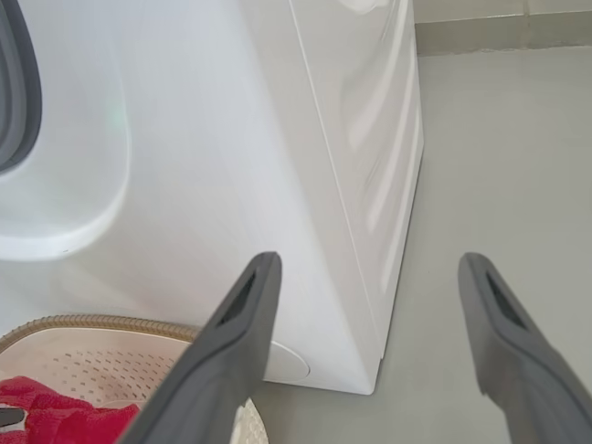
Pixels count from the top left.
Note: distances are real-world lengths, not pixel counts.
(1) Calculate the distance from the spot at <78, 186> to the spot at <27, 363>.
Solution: I'd say 24.7 cm.
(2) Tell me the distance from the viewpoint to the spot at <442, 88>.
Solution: Its depth is about 74.9 cm.
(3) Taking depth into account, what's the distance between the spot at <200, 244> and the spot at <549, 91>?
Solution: ~64.3 cm
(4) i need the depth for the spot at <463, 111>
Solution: 69.6 cm or so.
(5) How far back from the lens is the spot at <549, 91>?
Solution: Roughly 67.6 cm from the viewpoint.
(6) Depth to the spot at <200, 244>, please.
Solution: Somewhere near 31.0 cm.
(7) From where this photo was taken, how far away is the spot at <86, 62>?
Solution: About 24.2 cm from the camera.
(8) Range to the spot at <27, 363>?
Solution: The camera is 48.4 cm from the spot at <27, 363>.
